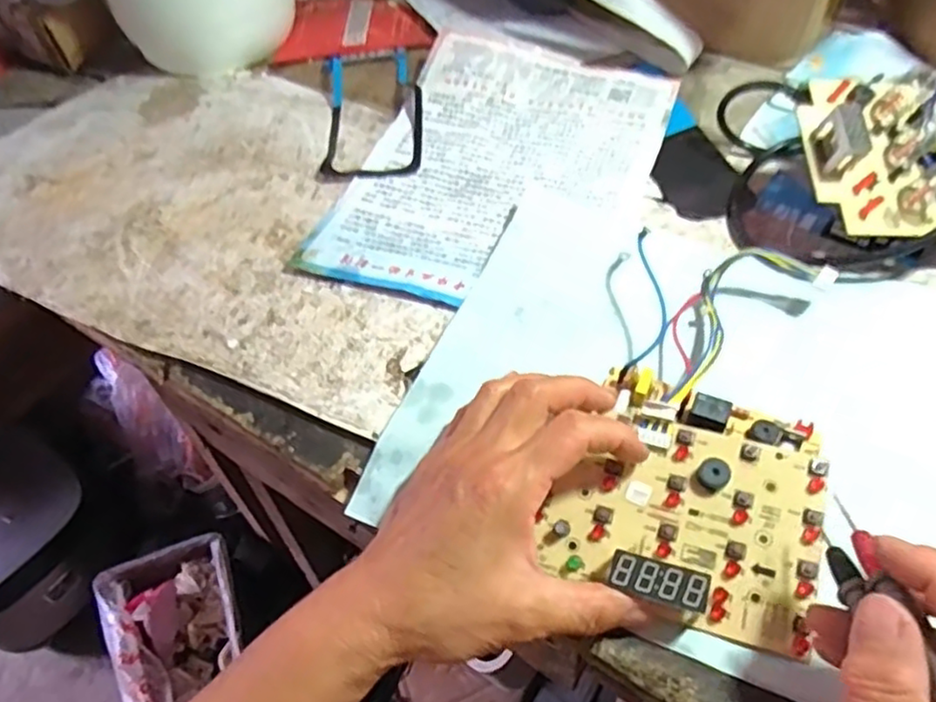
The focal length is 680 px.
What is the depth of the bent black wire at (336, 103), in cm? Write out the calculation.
Edge pixels: (398, 49), (398, 176)
Physical span ≈ 10.7 cm
Apparent span = 176 − 49 = 127 px
Distance = focal length × physical span / apparent span = 680 × 10.7 / 127 = 57.3 cm
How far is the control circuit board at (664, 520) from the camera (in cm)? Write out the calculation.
Edge pixels: (547, 500), (817, 593)
Physical span ≈ 13.4 cm
Apparent span = √((817 − 547)² + (593 − 500)²) = 286 px
Distance = focal length × physical span / apparent span = 680 × 13.4 / 286 = 31.9 cm
